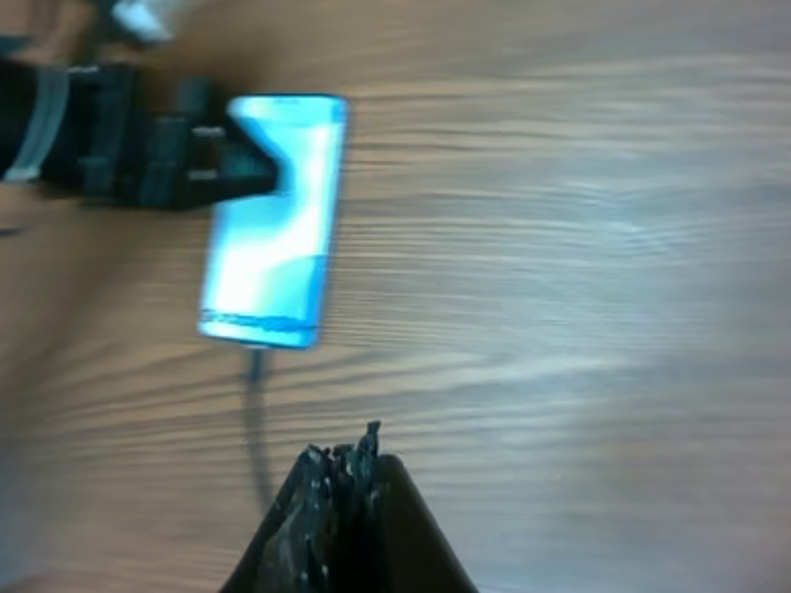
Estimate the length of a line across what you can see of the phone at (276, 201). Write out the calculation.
Real span ~ 15.5 cm
Edge pixels: (256, 342), (292, 96)
Span in the image = sqrt((292 - 256)**2 + (342 - 96)**2) = 249 px
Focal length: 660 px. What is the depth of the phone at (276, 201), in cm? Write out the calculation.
Distance = focal length * real span / span in the image = 660 * 15.5 / 249 = 41.1 cm
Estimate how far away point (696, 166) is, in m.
0.35
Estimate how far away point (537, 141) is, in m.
0.38
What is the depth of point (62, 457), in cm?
44.2
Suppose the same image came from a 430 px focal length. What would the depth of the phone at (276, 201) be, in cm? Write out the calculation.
Distance = focal length * real span / span in the image = 430 * 15.5 / 249 = 26.8 cm
